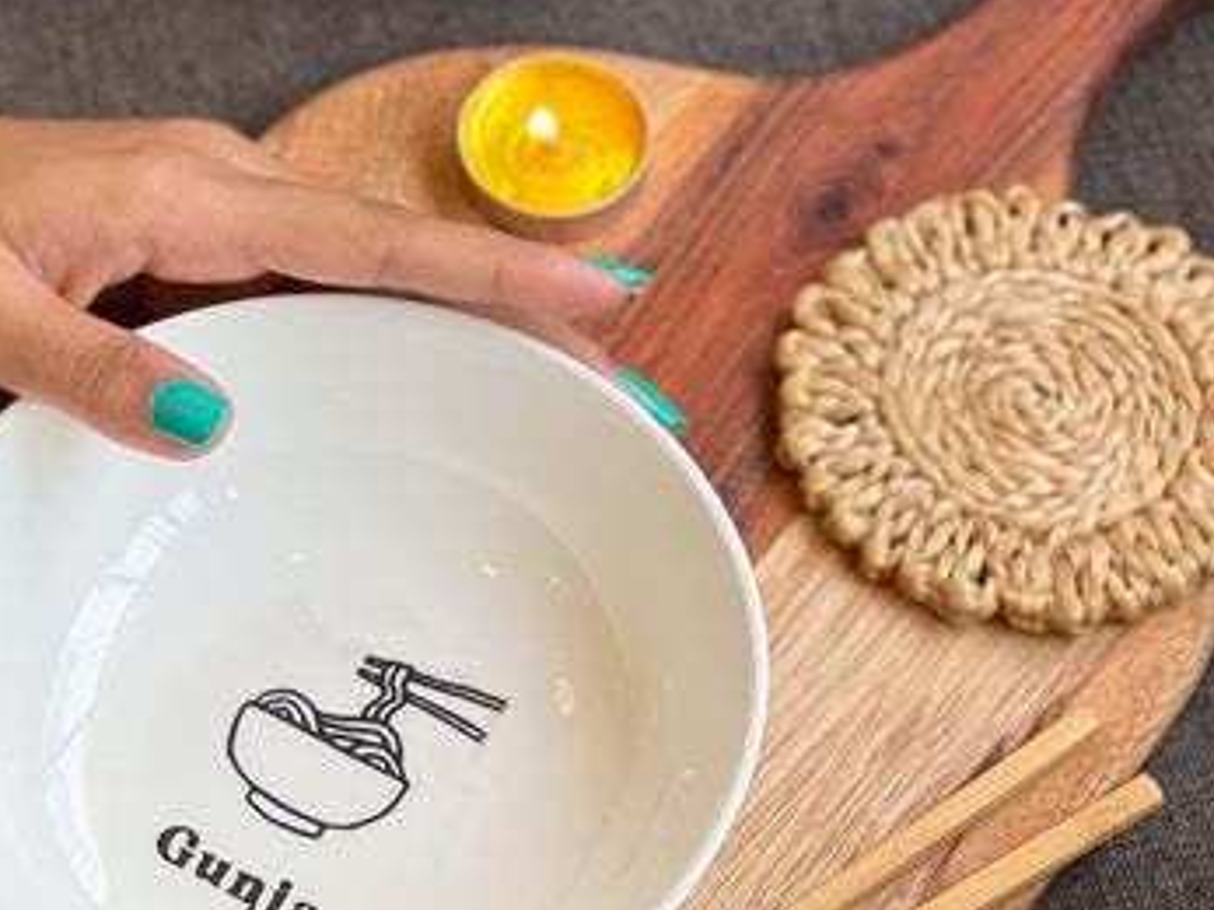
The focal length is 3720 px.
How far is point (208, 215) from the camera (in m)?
0.700
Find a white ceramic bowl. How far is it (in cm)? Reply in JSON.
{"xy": [320, 694], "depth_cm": 70.6}
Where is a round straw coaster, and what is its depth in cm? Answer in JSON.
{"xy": [1037, 407], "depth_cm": 72.7}
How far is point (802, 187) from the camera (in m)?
0.759
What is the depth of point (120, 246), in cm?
70.1
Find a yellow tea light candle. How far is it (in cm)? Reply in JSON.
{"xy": [554, 145], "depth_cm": 75.9}
